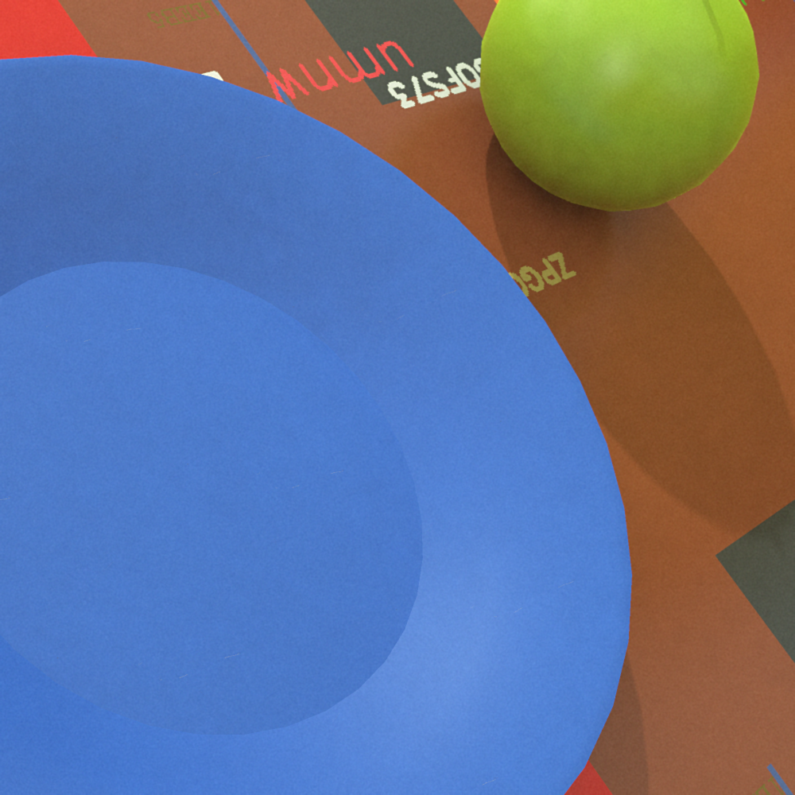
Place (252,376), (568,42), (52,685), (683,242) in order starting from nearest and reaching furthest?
(52,685)
(252,376)
(568,42)
(683,242)

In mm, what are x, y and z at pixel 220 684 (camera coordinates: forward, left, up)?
(305, 34, -55)

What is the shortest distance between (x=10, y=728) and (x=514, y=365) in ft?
0.486

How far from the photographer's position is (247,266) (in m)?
0.361

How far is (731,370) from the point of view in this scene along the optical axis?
436mm

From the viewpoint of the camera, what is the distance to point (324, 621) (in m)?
0.324

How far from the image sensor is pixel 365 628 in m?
0.328

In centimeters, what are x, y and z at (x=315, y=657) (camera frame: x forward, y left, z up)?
(31.8, 1.6, -5.2)

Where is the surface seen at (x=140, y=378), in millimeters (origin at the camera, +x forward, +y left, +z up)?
(333, 54, 4)

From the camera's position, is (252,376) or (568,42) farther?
(568,42)

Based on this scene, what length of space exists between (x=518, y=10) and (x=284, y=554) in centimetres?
15.9

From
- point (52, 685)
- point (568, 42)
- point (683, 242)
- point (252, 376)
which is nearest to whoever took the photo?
point (52, 685)

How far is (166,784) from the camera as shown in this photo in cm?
28.3

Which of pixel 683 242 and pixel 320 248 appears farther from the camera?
pixel 683 242

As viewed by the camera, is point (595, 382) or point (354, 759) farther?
point (595, 382)

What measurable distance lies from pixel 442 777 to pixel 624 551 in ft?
0.234

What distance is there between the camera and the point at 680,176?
0.407m

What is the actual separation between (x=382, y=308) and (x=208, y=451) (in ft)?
0.199

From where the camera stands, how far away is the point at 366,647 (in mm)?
325

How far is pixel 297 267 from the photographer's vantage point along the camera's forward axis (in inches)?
14.40

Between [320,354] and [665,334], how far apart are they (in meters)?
0.114

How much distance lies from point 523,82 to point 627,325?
7.1 cm

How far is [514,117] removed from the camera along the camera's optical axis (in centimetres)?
40.6
